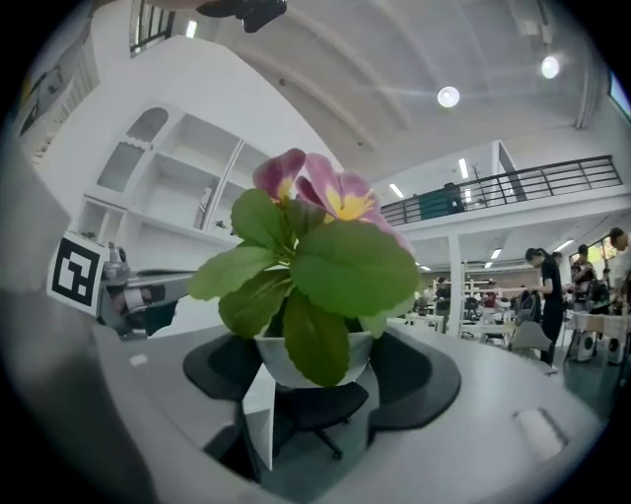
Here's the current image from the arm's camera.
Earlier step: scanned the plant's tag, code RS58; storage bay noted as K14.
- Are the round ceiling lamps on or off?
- Switched on
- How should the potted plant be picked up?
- Grip it gently by the pot and keep it upright, without squeezing the leaves or petals.
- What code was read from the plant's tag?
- The code read from the plant's tag was RS58.
- Tell me how far it is between the leaves at column 324, row 265 and the surface at column 383, row 125.
- The estimated distance from the surface at column 383, row 125 to the leaves at column 324, row 265 is 5.16 meters.
- Which one is deeper in the image, the leaves at column 324, row 265 or the surface at column 440, row 185?
- Of the surface at column 440, row 185 and the leaves at column 324, row 265, the more remote from the camera is the surface at column 440, row 185.
- So is the surface at column 322, row 210 further from the camera than 0.1 meters, would you say?
- No
- Now determine: the surface at column 383, row 125 or the surface at column 390, row 157, which is farther from the camera?
- Comparing the surface at column 390, row 157 and the surface at column 383, row 125, the more distant object is the surface at column 390, row 157.
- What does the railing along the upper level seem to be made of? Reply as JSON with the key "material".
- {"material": "metal"}
